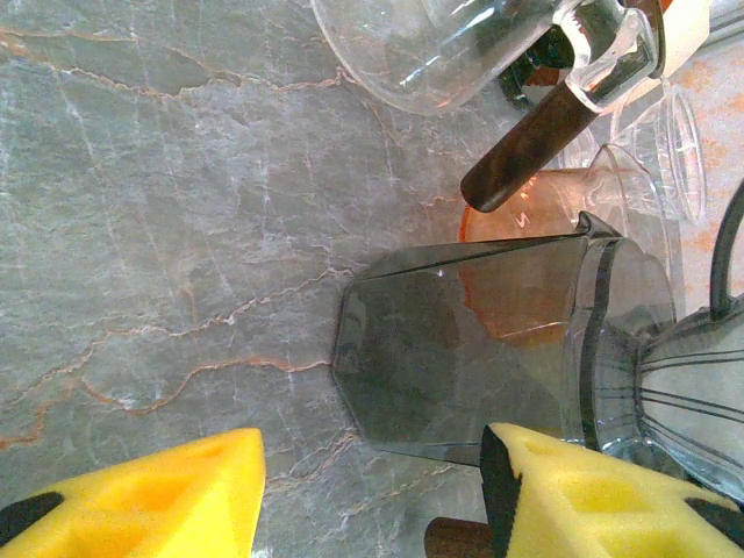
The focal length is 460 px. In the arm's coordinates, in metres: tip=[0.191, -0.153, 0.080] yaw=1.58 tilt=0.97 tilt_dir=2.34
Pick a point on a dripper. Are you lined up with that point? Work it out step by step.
Dripper: at (453, 350)
Spot straight below the gripper: (203, 415)
Error right in the picture ≈ 0.054 m
Error up in the picture ≈ 0.020 m
Picture right, in the arm's axes = (cos(yaw), sin(yaw)) = (cos(1.58), sin(1.58)) = (-0.009, 1.000)
Picture up, in the arm's axes = (-sin(yaw), cos(yaw)) = (-1.000, -0.009)
Move = error right × picture right + error up × picture up = 0.054 × (-0.009, 1.000) + 0.020 × (-1.000, -0.009) = (-0.020, 0.054) m
Goal = tip + move = (0.191, -0.153) + (-0.020, 0.054) = (0.171, -0.099) m
Distance to move = √((-0.020)² + 0.054²) = 0.058 m
Lined up (within 0.02 m)? 0.058 ≥ 0.02, so no
